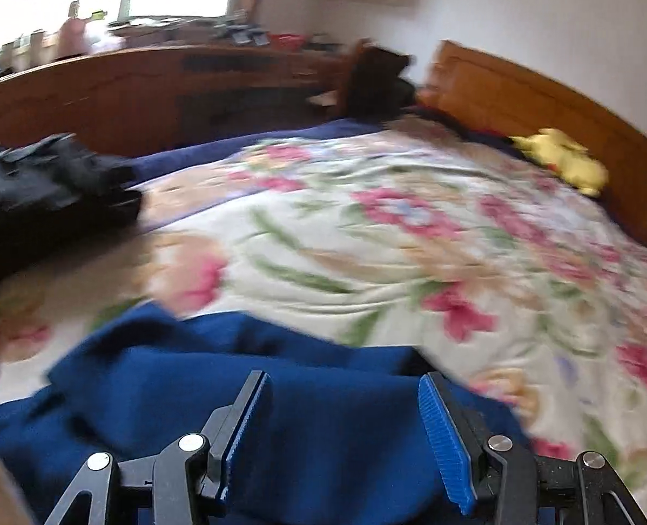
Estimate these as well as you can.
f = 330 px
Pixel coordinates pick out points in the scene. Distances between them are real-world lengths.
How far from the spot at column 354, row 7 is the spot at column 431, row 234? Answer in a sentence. Taking depth into account, the spot at column 431, row 234 and the spot at column 354, row 7 are 191.9 cm apart.
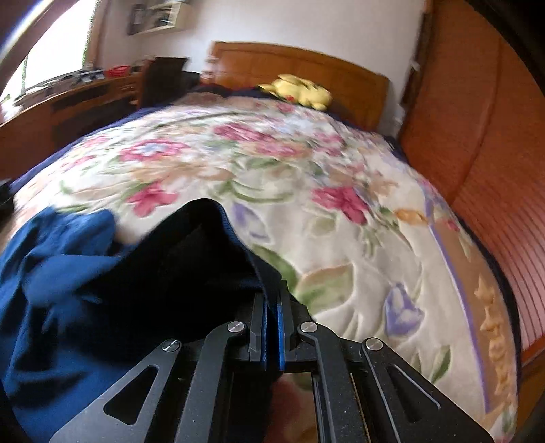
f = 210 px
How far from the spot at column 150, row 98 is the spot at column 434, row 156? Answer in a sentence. Taking depth into account, the spot at column 434, row 156 and the spot at column 150, row 98 are 156.4 cm apart.
